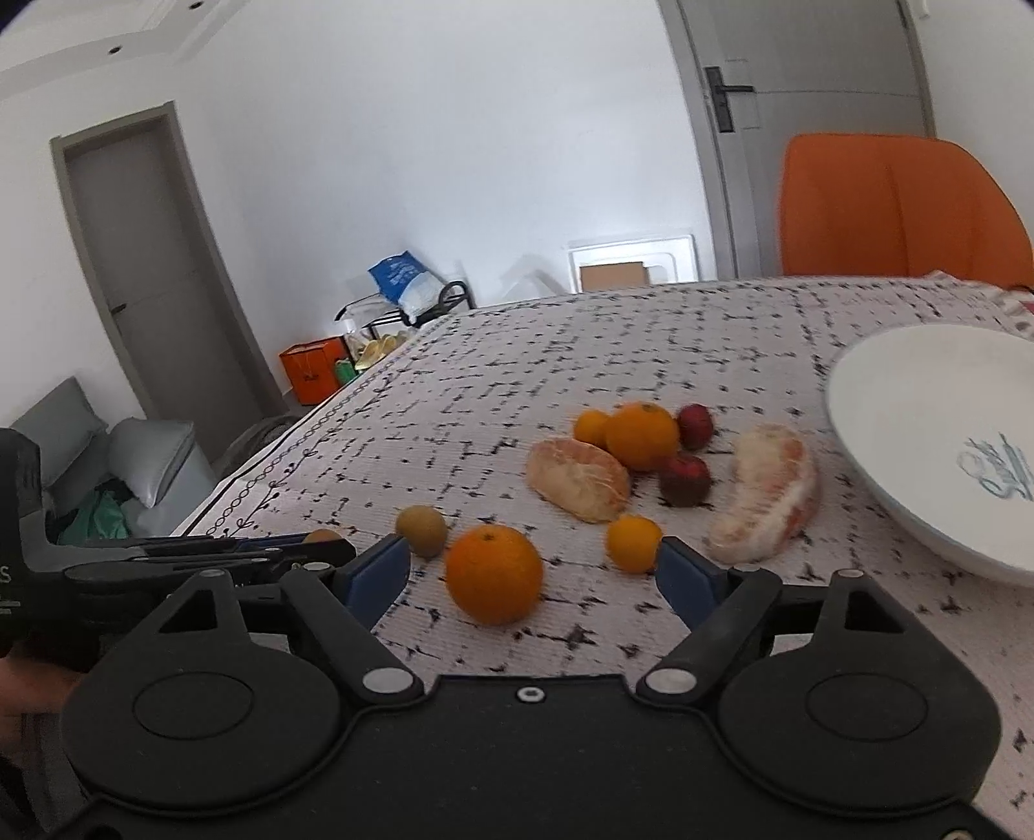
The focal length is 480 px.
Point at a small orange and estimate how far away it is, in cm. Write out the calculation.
Position in the image: (633, 537)
Opposite edges: (624, 571), (639, 516)
Size in the image = sqrt((639 - 624)**2 + (571 - 516)**2) = 57 px
True size ~ 2.4 cm
Distance from the camera = focal length * true size / size in the image = 480 * 2.4 / 57 = 20.2 cm
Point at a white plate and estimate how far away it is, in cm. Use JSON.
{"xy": [931, 409], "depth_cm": 20.4}
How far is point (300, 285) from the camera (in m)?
2.303
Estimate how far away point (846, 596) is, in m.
0.071
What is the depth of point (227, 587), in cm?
7.3
